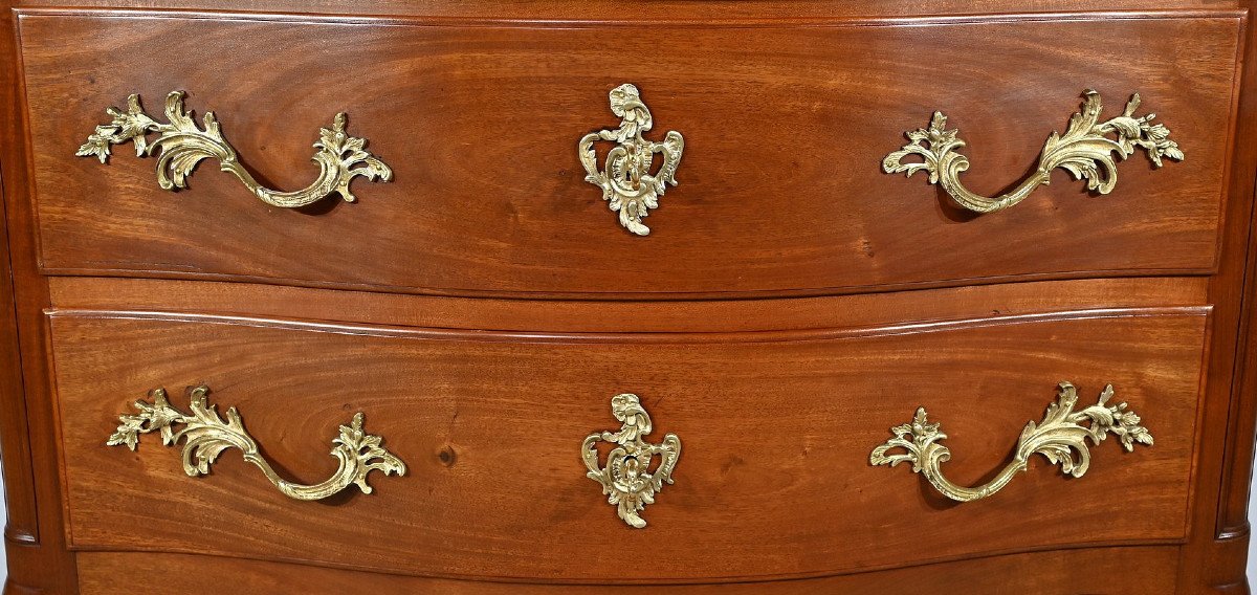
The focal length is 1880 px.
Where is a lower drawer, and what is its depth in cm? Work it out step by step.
Pixel: (560, 388)
Opposite edges: (68, 449), (1194, 440)
Size in the image = sqrt((1194 - 68)^2 + (449 - 440)^2) = 1126 px
Real size ≈ 76.4 cm
Depth = focal length * real size / size in the image = 1880 * 76.4 / 1126 = 127.6 cm
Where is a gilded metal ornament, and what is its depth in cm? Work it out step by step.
Pixel: (214, 146)
Opposite edges: (88, 136), (390, 176)
Size in the image = sqrt((390 - 88)^2 + (176 - 136)^2) = 305 px
Real size ≈ 19.4 cm
Depth = focal length * real size / size in the image = 1880 * 19.4 / 305 = 119.6 cm
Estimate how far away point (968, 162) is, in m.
1.209
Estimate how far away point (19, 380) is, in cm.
129.0
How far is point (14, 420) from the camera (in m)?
1.303
